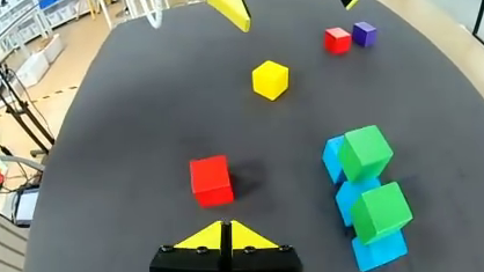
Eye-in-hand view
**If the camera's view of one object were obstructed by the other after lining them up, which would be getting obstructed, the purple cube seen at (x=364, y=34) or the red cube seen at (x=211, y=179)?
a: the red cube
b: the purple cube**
b

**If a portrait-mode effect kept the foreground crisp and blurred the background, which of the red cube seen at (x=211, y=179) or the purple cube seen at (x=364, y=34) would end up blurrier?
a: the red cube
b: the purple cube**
b

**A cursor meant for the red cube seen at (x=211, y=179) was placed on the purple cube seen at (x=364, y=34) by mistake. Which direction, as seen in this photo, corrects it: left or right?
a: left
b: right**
a

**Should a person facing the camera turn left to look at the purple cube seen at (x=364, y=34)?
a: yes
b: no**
a

